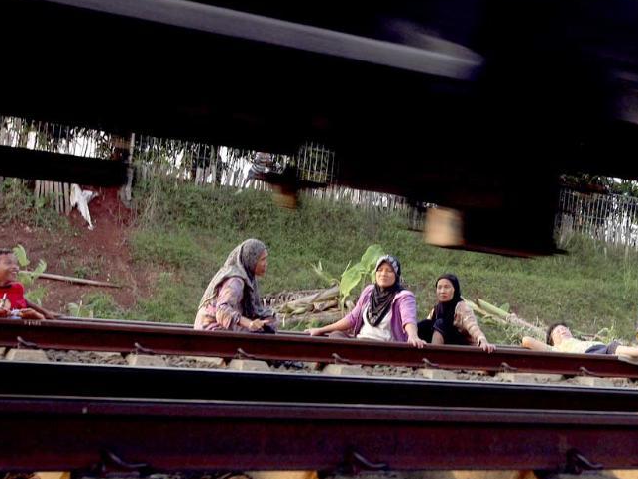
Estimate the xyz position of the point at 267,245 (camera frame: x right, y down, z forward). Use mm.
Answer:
(-859, 100, 14336)

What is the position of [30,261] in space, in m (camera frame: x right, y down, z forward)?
(-4.32, 0.33, 12.82)

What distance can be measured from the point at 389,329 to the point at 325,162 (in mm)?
4322

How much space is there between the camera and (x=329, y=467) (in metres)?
2.57

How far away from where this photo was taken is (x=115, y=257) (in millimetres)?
13279

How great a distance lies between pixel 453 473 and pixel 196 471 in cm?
96

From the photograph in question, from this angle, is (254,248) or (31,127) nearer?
(31,127)

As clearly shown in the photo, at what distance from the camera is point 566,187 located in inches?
120

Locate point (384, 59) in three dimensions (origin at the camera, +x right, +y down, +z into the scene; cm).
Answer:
(18, -50, 235)

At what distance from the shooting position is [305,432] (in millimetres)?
2608

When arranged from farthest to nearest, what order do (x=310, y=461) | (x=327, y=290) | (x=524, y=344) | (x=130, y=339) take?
1. (x=327, y=290)
2. (x=524, y=344)
3. (x=130, y=339)
4. (x=310, y=461)

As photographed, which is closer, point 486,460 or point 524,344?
point 486,460

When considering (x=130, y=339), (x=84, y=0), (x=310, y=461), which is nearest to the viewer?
(x=84, y=0)

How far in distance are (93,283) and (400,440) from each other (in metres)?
10.2

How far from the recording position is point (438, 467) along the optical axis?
8.90ft

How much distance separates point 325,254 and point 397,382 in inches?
408

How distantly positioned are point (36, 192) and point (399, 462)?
12317 millimetres

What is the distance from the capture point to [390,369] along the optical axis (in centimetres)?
630

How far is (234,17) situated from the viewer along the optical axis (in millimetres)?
2261

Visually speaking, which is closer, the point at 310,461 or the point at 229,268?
the point at 310,461

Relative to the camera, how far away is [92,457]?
2369 mm

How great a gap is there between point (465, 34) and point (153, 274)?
11.1 metres

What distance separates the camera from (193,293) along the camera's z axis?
12.5 metres
